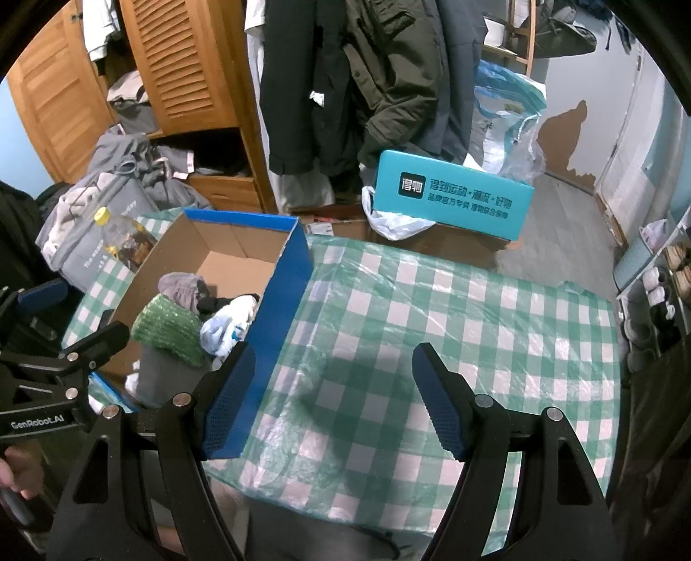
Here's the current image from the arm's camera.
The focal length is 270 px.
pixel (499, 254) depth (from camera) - 87.7 cm
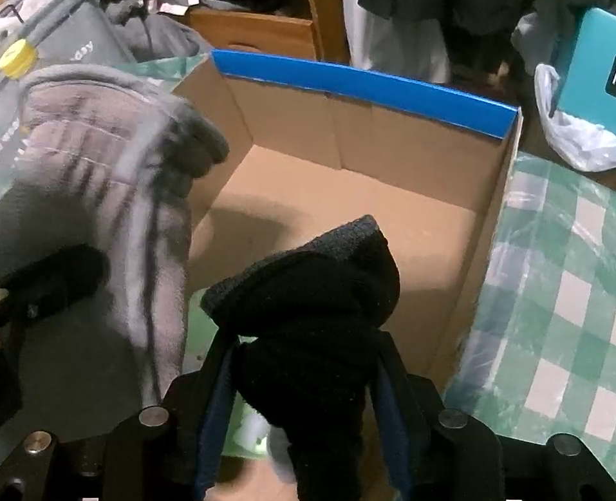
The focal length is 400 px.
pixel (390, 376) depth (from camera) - 9.2 cm
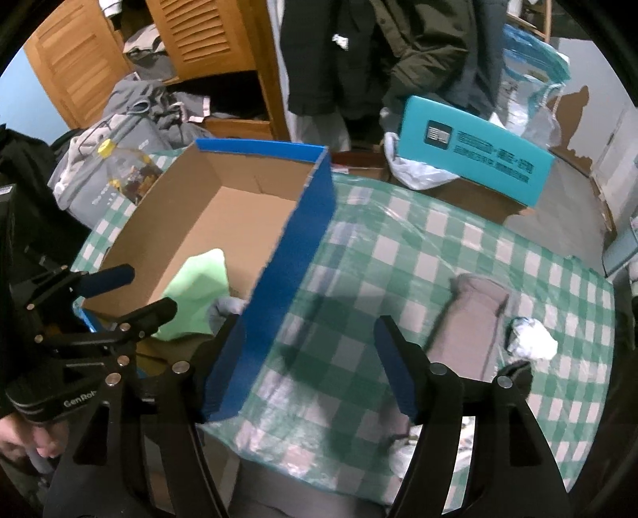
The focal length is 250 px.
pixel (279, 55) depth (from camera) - 48.3 cm
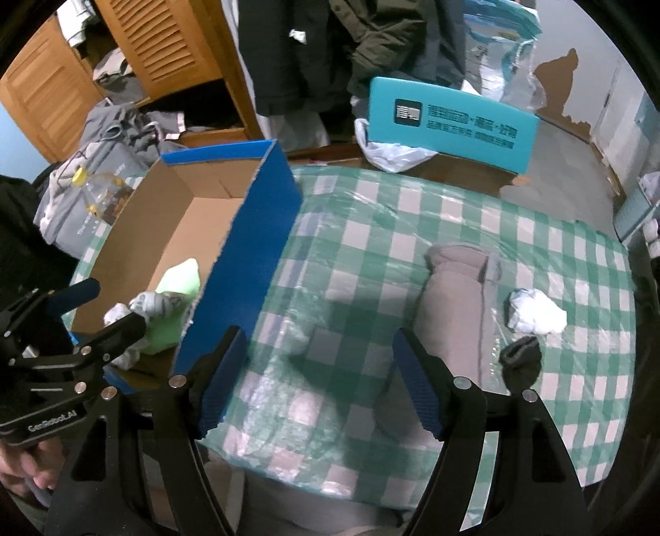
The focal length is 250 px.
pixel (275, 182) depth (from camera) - 26.4 cm
